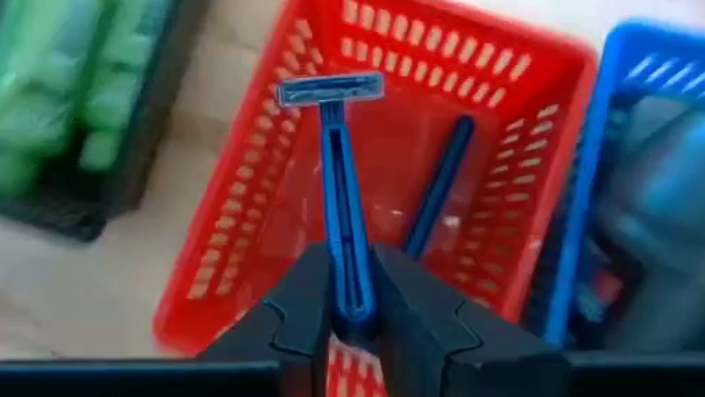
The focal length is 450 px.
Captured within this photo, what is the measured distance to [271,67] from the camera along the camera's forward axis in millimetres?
171

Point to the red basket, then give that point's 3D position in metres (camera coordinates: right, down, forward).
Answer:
(505,68), at (0.061, -0.052, 0.186)

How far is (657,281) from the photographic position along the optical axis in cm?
15.1

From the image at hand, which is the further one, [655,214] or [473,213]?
[473,213]

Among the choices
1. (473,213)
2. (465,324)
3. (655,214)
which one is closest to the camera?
(465,324)

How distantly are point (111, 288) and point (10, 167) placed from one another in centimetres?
7.3

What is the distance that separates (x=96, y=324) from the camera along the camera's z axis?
0.216 metres

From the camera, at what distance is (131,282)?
0.714ft

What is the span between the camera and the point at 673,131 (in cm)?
14.7

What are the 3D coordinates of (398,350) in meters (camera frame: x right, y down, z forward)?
(0.008, 0.027, 0.083)

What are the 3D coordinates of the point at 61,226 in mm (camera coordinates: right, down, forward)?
(-112, 11, 165)

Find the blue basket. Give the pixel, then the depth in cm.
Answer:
(596, 151), 16.4 cm

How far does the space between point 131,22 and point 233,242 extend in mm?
109

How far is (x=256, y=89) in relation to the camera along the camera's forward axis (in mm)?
170

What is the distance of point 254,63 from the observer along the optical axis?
228 millimetres

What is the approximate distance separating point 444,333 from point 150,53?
16.5cm

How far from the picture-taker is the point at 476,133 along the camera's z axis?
22.3 centimetres

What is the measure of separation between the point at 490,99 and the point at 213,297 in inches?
5.96

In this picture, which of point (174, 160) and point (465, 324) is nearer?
point (465, 324)
